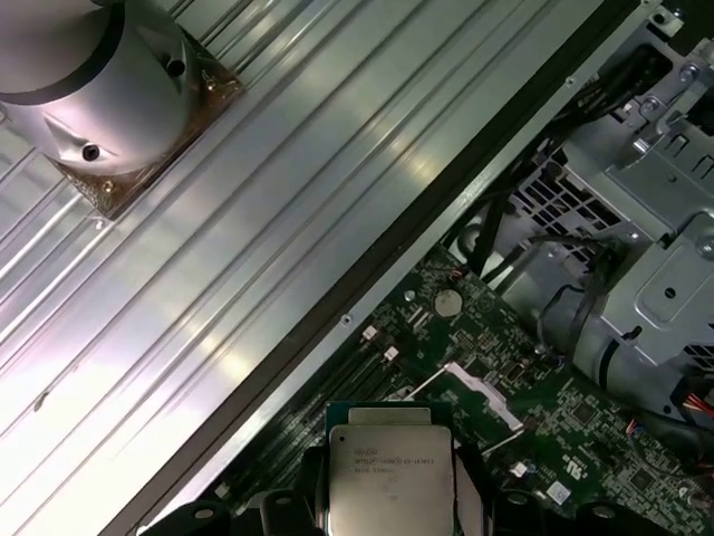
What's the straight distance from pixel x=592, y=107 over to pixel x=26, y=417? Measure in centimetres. 46cm.
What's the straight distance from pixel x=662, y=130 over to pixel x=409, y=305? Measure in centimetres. 19cm.
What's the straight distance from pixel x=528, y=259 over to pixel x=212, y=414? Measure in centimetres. 26cm.
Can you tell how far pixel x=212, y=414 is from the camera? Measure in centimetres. 17cm.
